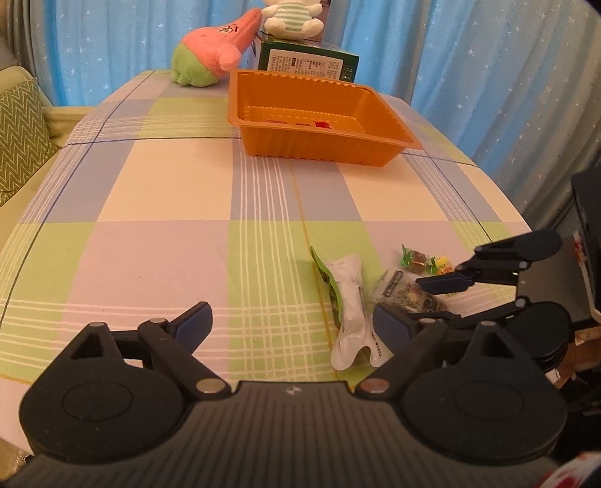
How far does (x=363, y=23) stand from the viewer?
0.694m

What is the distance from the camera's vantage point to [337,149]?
37.1 centimetres

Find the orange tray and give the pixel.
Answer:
(319, 116)

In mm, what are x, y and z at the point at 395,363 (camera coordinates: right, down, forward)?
(28, 35, 69)

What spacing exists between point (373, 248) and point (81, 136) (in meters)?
0.473

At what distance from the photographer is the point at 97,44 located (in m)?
0.716

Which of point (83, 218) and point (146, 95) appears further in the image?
point (146, 95)

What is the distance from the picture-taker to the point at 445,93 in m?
0.798

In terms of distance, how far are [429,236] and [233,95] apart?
0.321 meters

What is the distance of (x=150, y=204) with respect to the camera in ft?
0.906

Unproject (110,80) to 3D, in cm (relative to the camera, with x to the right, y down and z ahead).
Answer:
(-76.4, -65.8, 85.3)

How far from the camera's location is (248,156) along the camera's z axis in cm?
37.0

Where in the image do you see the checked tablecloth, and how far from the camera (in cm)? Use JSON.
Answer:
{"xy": [169, 195], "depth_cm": 29.0}

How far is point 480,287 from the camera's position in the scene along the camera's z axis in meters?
0.280

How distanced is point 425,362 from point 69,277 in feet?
0.899

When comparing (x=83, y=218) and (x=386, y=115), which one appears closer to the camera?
(x=83, y=218)

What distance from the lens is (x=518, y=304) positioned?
0.458ft

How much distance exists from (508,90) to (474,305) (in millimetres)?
983

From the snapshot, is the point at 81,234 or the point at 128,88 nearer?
the point at 81,234
